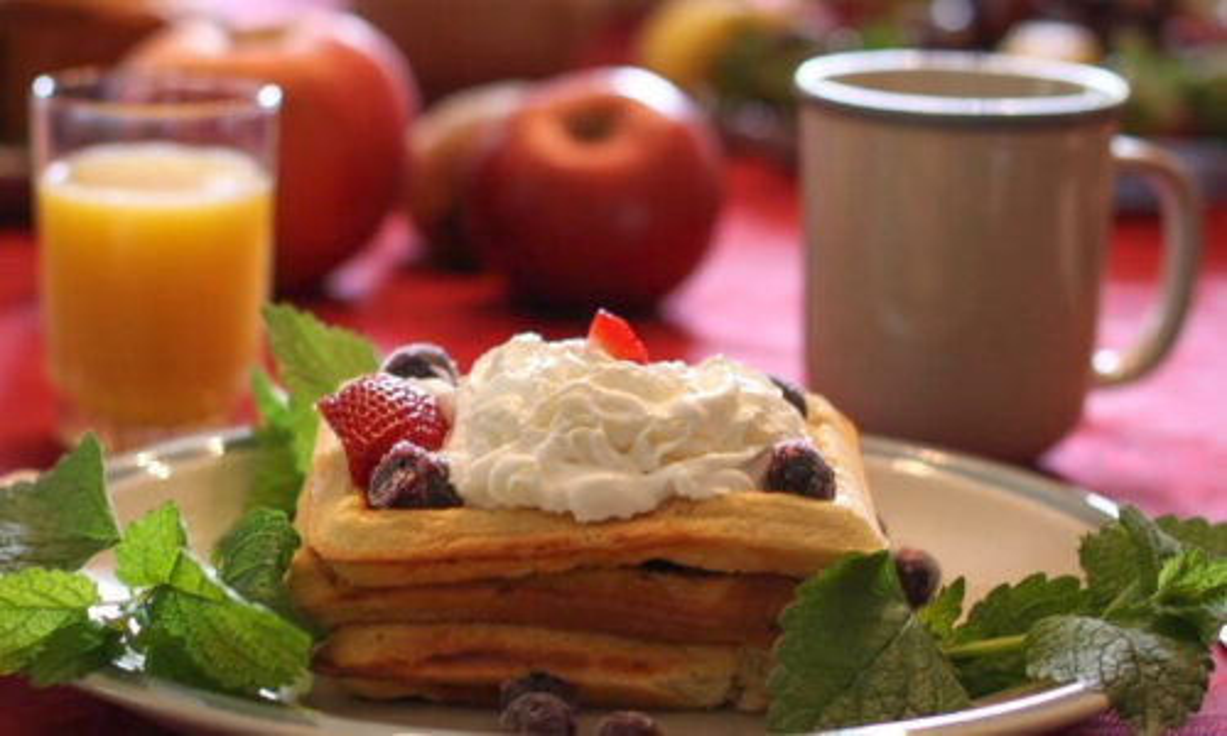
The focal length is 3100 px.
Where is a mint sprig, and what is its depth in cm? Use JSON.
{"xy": [295, 410], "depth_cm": 64.5}
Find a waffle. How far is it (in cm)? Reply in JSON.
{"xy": [568, 590], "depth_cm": 55.9}
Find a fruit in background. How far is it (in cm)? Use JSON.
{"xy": [312, 123], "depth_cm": 88.8}
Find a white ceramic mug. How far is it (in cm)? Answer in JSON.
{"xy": [973, 244], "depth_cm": 71.0}
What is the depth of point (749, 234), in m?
0.990
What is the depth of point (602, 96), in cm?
90.0
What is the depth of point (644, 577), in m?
0.559
